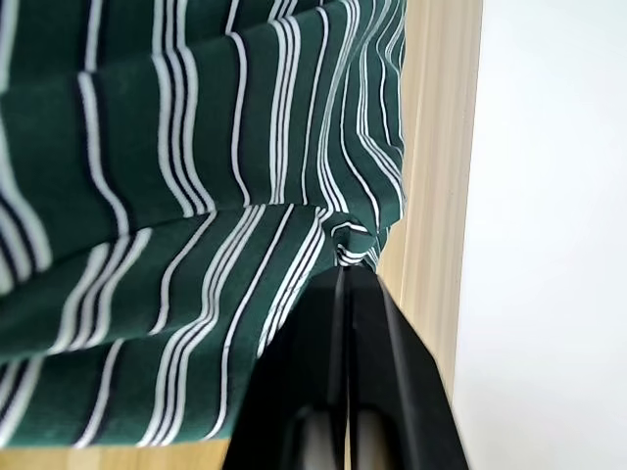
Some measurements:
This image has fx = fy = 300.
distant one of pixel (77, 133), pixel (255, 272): pixel (255, 272)
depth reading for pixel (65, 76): 6.0 cm
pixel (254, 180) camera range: 10.5 cm
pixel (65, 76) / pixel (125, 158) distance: 1.8 cm
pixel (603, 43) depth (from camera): 46.5 cm
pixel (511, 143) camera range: 56.9 cm
